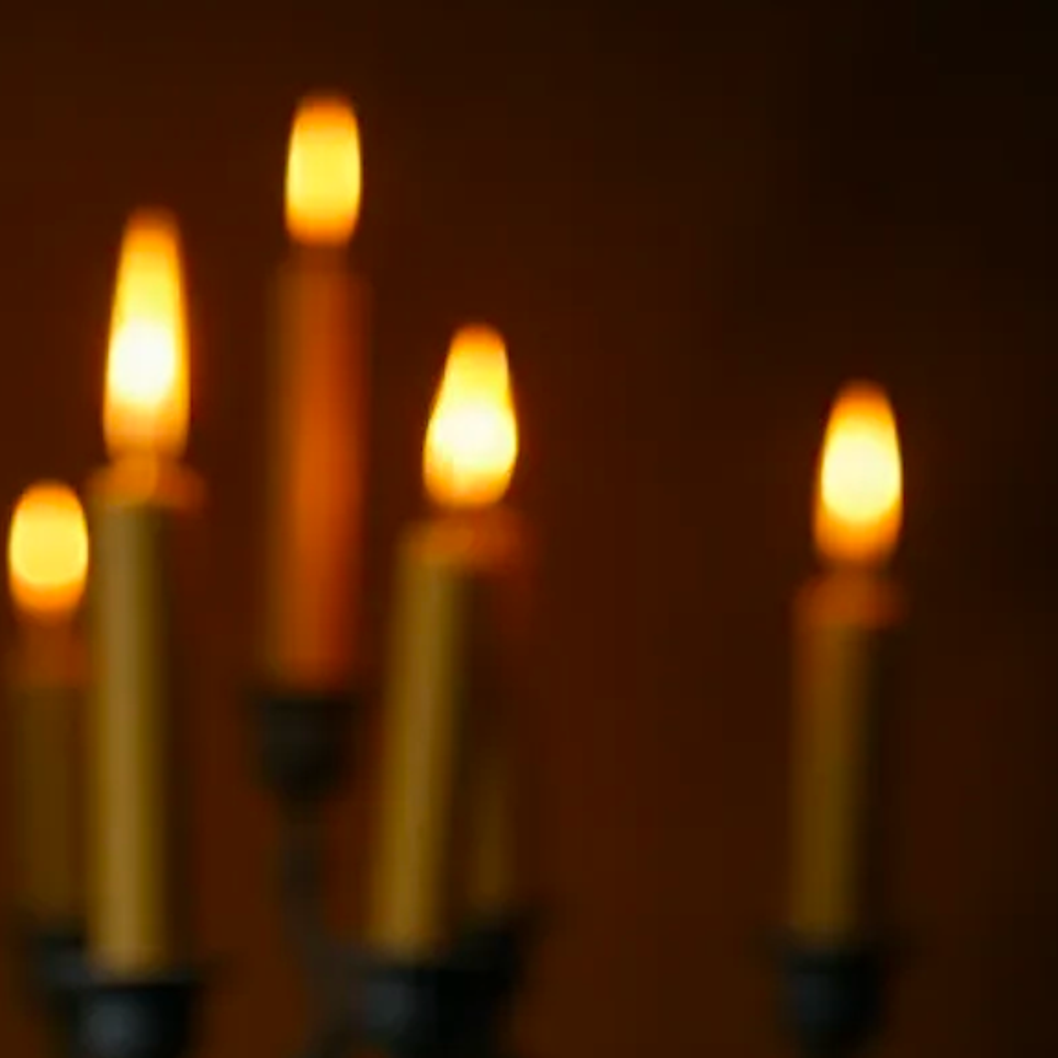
Q: Measure the straight-line distance from pixel 651,98 to the yellow candle at pixel 136,612. Give it in m. Return JSON.
A: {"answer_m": 0.38}
Q: the yellow candle at pixel 136,612 further than 0.49 meters from cam
Return JSON.
A: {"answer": true}
Q: Compared with pixel 460,590, is pixel 788,555 closer to the camera? Return JSON.
A: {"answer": false}
